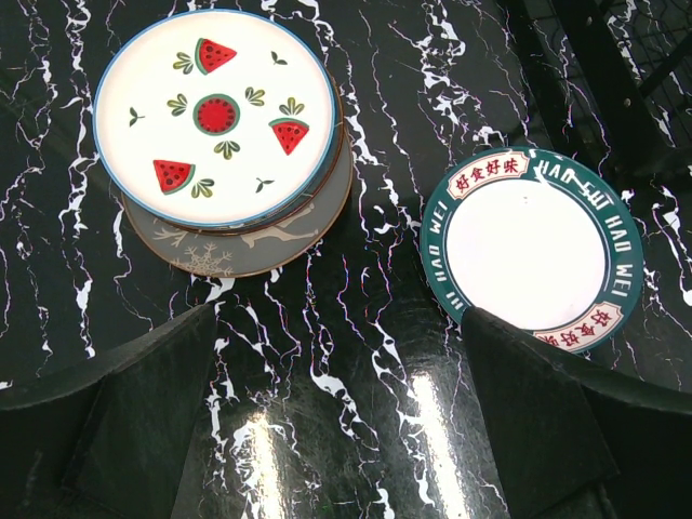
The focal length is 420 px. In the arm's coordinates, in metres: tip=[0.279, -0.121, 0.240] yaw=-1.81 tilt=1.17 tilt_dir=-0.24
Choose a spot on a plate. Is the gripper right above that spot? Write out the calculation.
Plate: at (530, 240)
Where the gripper would land: (341, 365)
Error right in the picture ≈ 0.175 m
Error up in the picture ≈ 0.116 m
Picture right, in the arm's axes = (cos(yaw), sin(yaw)) = (cos(-1.81), sin(-1.81)) = (-0.237, -0.972)
Picture up, in the arm's axes = (-sin(yaw), cos(yaw)) = (0.972, -0.237)
Move = error right × picture right + error up × picture up = 0.175 × (-0.237, -0.972) + 0.116 × (0.972, -0.237) = (0.071, -0.198) m
Target = tip + move = (0.279, -0.121) + (0.071, -0.198) = (0.350, -0.319) m
Distance to move = √(0.071² + (-0.198)²) = 0.210 m
Lined up (within 0.02 m)? 0.210 ≥ 0.02, so no
